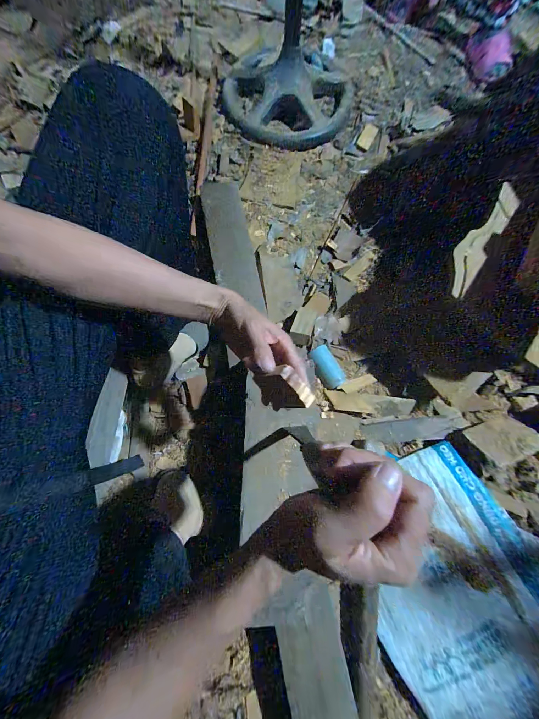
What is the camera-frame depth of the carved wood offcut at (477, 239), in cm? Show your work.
Edge pixels: (514, 192), (452, 294)
True size across the line of sight ≈ 21.8 cm
Size in pixels = sqrt((514 - 452)^2 + (294 - 192)^2) = 119 px
Focal length ≈ 260 px
Distance = focal length * true size / size in pixels = 260 * 21.8 / 119 = 47.6 cm
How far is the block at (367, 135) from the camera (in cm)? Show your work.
Edge pixels: (373, 124), (360, 149)
True size across the line of sight ≈ 8.4 cm
Size in pixels = sqrt((373 - 360)^2 + (149 - 124)^2) = 28 px
Distance = focal length * true size / size in pixels = 260 * 8.4 / 28 = 78.0 cm
